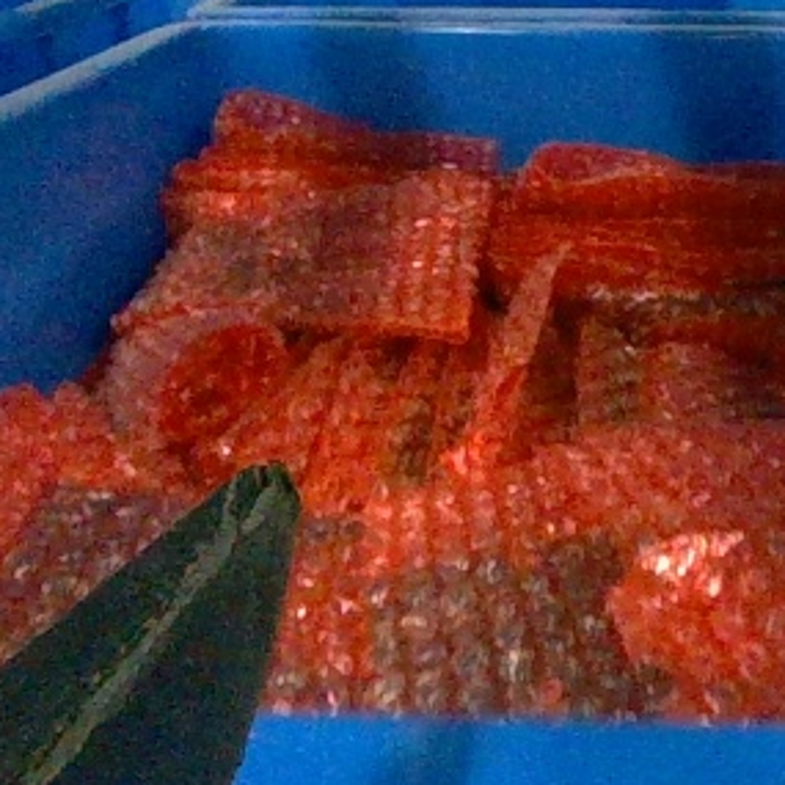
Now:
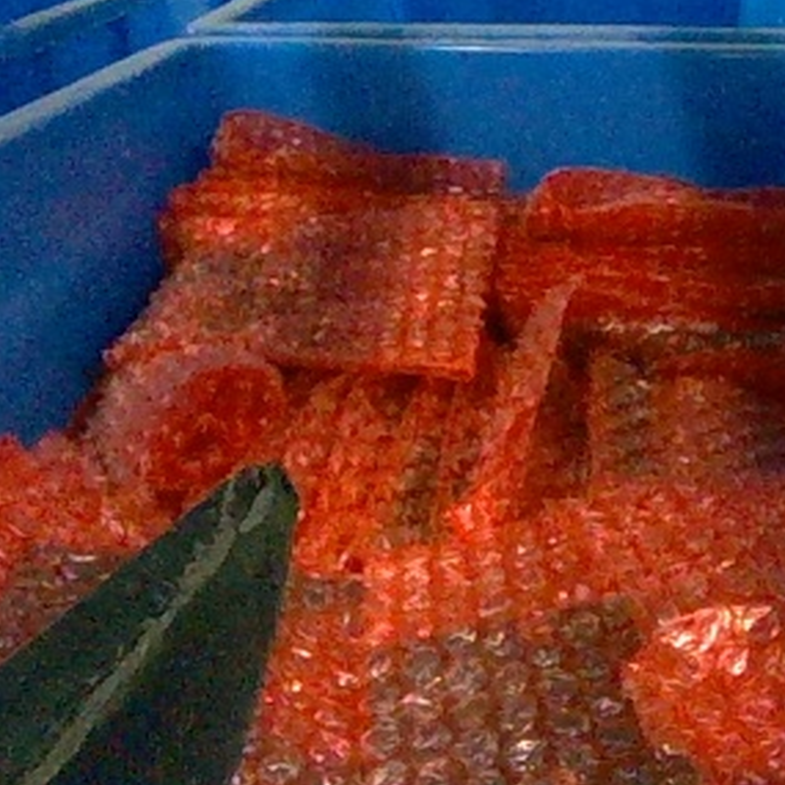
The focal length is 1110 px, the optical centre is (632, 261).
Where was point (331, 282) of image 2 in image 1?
[330, 252]
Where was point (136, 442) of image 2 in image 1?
[146, 397]
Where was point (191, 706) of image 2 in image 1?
on the gripper
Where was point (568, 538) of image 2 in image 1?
[556, 479]
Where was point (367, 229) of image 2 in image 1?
[365, 203]
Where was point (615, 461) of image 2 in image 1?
[602, 417]
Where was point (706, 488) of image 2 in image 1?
[686, 434]
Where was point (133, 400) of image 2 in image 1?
[142, 361]
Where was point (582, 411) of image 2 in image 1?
[571, 373]
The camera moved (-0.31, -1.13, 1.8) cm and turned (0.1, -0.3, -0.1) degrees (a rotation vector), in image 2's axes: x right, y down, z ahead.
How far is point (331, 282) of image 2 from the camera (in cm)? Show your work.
In image 1: (330, 252)
Lens distortion: small
Without the rotation = (330, 252) rotated by (-0.1, 0.3, 0.1) degrees = (336, 253)
Disparity in y = 253 − 282 = -29 px
Pixels from centre = 253 − 261 = -8 px
Depth = (focal length × move down − pixels from centre × move ahead) ÷ disparity = (1110 × (-1.13) − (-8) × 1.8) ÷ (-29) = (-1254.3 − (-14.4)) ÷ (-29) = -1239.9 ÷ (-29) = 42.8 cm
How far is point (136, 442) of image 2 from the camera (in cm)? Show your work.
In image 1: (146, 397)
Lens distortion: small
Without the rotation = (146, 397) rotated by (-0.1, 0.3, 0.1) degrees = (153, 398)
Disparity in y = 398 − 442 = -44 px
Pixels from centre = 398 − 261 = 137 px
Depth = (focal length × move down − pixels from centre × move ahead) ÷ disparity = (1110 × (-1.13) − 137 × 1.8) ÷ (-44) = (-1254.3 − 246.6) ÷ (-44) = -1500.9 ÷ (-44) = 34.1 cm
